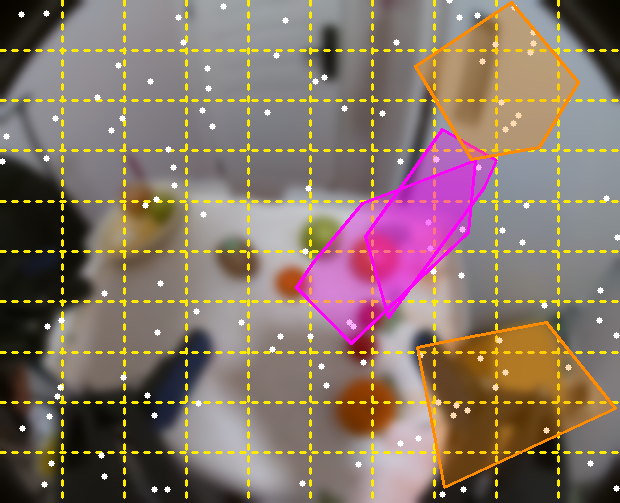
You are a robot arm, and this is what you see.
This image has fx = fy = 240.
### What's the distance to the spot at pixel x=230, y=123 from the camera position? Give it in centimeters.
114.6

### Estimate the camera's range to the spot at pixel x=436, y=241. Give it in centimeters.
33.3

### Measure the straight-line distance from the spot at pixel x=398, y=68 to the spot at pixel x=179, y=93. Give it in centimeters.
109.2

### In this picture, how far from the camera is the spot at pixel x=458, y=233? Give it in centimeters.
43.8

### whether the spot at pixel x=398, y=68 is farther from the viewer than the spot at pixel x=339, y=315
Yes.

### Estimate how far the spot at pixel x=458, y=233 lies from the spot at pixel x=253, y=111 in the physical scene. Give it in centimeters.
112.7

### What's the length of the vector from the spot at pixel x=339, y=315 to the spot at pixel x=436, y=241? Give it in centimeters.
19.6

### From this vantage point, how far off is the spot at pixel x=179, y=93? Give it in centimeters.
90.0

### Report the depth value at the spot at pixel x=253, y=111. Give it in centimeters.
107.3

